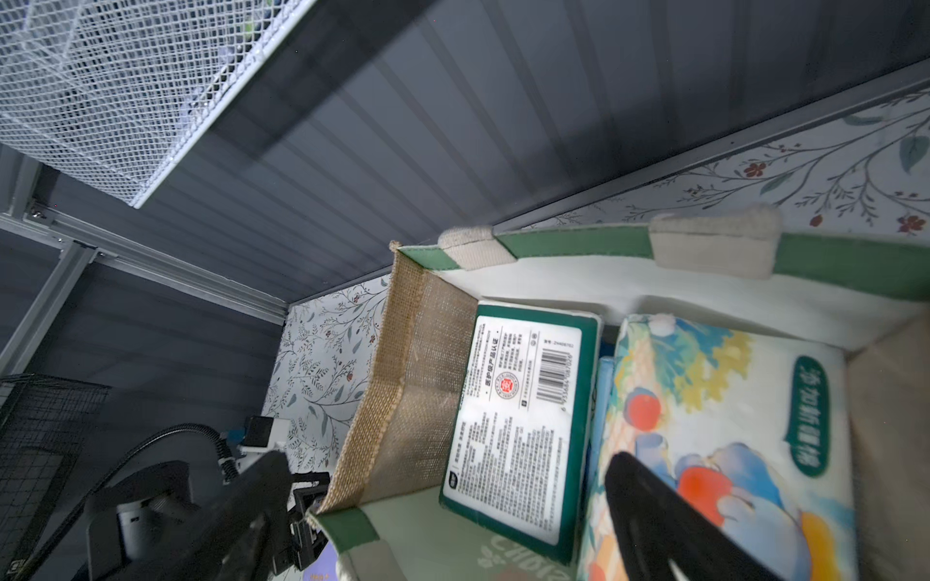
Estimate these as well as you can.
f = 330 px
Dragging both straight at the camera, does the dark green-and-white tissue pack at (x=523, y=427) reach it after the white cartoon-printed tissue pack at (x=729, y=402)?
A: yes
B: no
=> A
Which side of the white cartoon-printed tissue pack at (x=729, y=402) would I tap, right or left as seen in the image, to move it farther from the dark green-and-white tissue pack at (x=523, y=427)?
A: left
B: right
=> A
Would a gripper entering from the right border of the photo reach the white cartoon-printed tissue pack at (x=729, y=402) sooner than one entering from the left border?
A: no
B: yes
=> B
